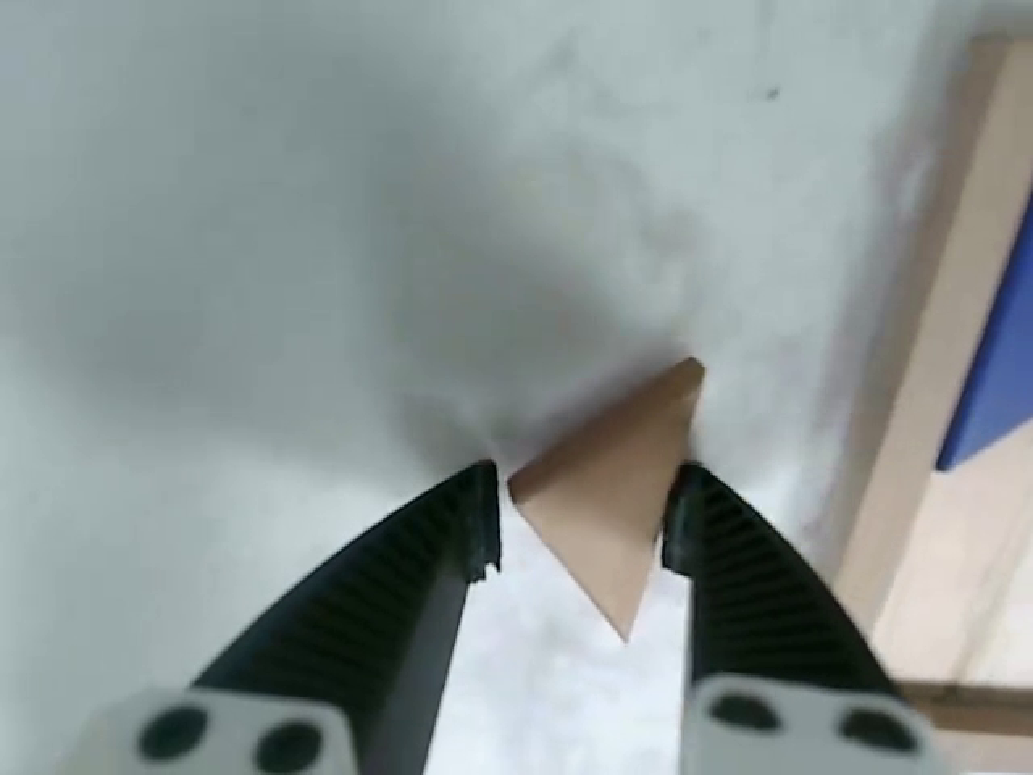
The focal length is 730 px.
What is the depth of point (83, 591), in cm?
13.7
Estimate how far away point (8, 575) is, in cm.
13.3
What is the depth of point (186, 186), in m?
0.11
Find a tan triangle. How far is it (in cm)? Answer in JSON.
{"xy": [614, 459], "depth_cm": 12.1}
